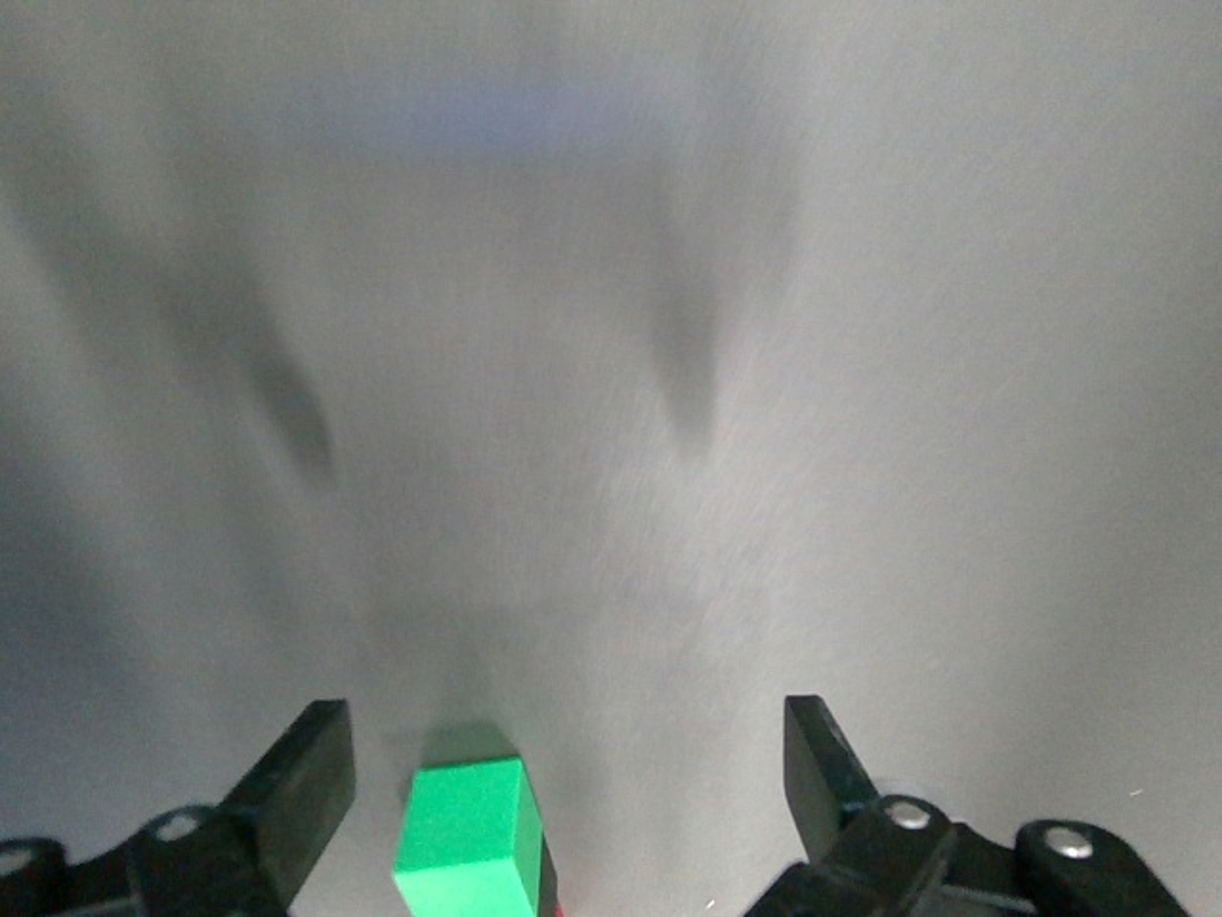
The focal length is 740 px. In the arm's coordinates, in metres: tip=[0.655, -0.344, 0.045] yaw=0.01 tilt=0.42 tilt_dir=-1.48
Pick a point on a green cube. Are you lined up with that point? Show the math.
Green cube: at (468, 860)
Where the gripper would land: (572, 595)
Gap right in the picture ≈ -0.032 m
Gap up in the picture ≈ -0.064 m
Picture right, in the arm's axes = (cos(yaw), sin(yaw)) = (cos(0.01), sin(0.01)) = (1.000, 0.010)
Picture up, in the arm's axes = (-sin(yaw), cos(yaw)) = (-0.010, 1.000)
Move = gap right × picture right + gap up × picture up = -0.032 × (1.000, 0.010) + (-0.064) × (-0.010, 1.000) = (-0.031, -0.064) m
Target = tip + move = (0.655, -0.344) + (-0.031, -0.064) = (0.624, -0.408) m
Distance to move = √((-0.031)² + (-0.064)²) = 0.071 m
Lined up (within 0.02 m)? 0.071 ≥ 0.02, so no
